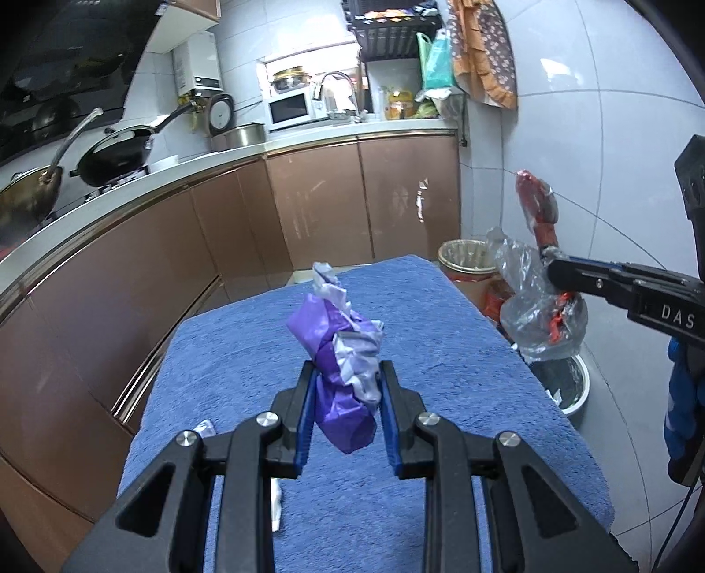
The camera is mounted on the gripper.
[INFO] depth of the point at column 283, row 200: 50.4 inches.
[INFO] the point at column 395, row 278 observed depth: 21.6 inches.
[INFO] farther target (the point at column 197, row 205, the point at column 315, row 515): The point at column 197, row 205.
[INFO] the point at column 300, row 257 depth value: 57.5 inches.
